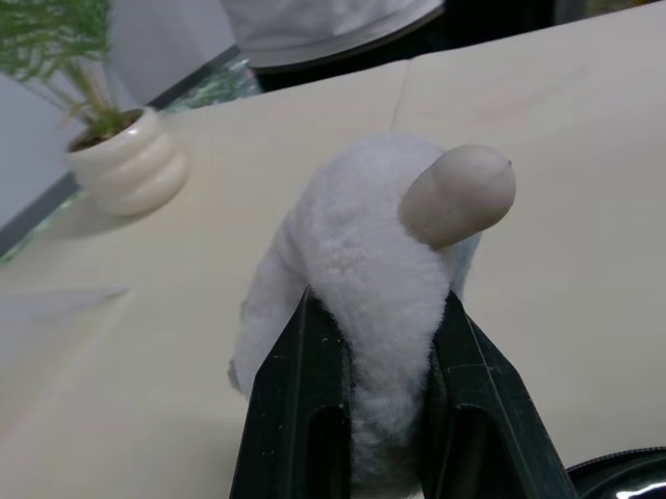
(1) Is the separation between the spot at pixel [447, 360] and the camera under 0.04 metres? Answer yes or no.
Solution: no
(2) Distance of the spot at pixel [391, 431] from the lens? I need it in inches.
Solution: 2.5 inches
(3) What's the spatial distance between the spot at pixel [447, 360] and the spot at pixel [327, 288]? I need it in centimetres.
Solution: 2.2 centimetres
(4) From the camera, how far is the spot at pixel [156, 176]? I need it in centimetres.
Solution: 41.6 centimetres
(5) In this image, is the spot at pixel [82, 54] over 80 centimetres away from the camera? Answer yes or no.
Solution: no
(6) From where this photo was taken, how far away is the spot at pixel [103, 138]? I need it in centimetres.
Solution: 40.0 centimetres
